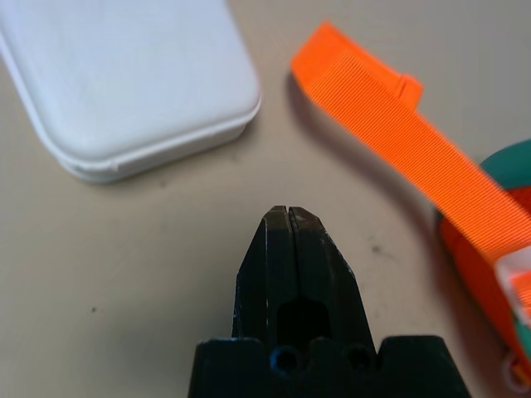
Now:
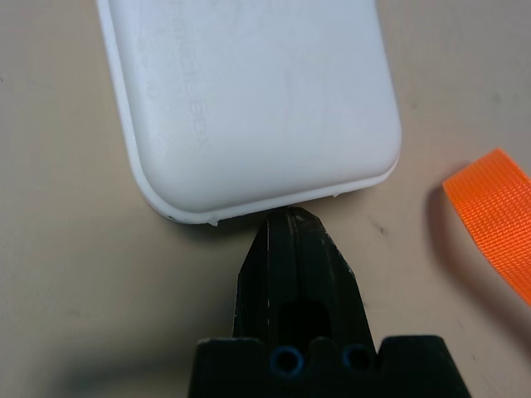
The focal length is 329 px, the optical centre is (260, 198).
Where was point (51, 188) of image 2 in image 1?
out of view
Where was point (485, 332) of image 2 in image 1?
[344, 177]
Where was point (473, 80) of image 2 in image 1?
out of view
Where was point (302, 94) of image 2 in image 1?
out of view
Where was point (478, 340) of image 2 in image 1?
[338, 183]
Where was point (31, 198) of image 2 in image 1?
out of view
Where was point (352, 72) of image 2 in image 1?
out of view
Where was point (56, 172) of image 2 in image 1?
out of view
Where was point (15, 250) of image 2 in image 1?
out of view
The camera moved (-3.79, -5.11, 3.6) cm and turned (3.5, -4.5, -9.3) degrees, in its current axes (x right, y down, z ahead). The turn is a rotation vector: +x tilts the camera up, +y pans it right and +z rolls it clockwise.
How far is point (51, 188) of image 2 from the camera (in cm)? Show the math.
Same point in image 1: out of view, so can't triangulate
Depth by eye ≈ 9.9 cm
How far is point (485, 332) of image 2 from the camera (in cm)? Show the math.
Same point in image 1: (344, 177)
Lens distortion: small
Corrected for the turn = (344, 177) rotated by (-3.5, 4.5, 9.3) degrees = (373, 213)
Parallax in y = 213 - 332 = -119 px
Pixels from centre = 213 - 198 = 15 px
Depth = (focal length × move down - pixels from centre × move ahead) / parallax = (329 × (-5.11) - 15 × 3.6) / (-119) = (-1681.19 - 54) / (-119) = -1735.19 / (-119) = 14.6 cm
